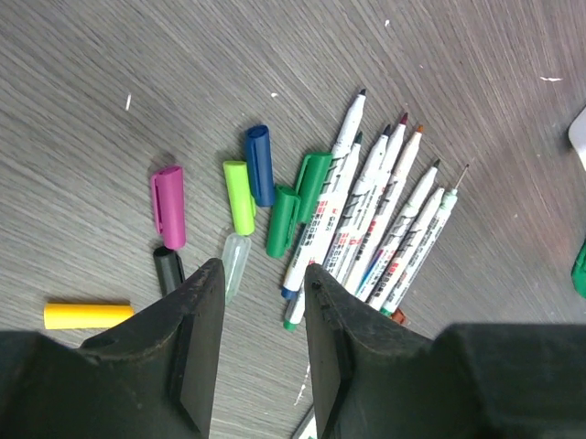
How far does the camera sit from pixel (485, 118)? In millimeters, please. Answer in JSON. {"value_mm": 278}
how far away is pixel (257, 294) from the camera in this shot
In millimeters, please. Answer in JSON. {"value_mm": 248}
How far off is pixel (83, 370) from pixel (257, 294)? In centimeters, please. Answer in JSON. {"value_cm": 20.8}
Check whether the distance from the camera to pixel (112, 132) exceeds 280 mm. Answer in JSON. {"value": false}
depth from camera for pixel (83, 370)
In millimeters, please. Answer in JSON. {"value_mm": 42}
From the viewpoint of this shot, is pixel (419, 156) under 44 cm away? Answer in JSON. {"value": true}
